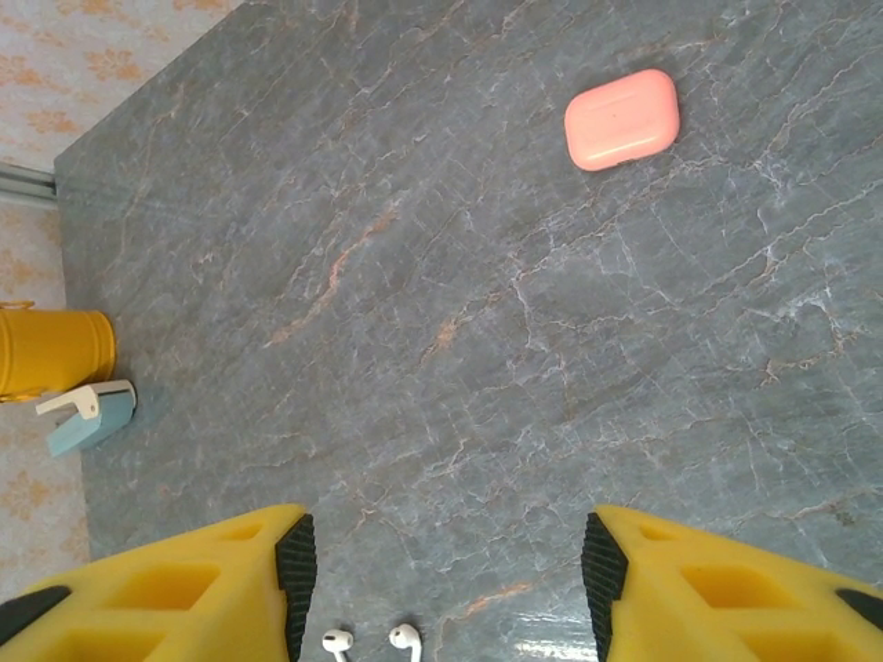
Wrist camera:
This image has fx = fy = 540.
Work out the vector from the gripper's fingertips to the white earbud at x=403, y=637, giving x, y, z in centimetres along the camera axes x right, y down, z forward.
-3.0, 18.0, 27.6
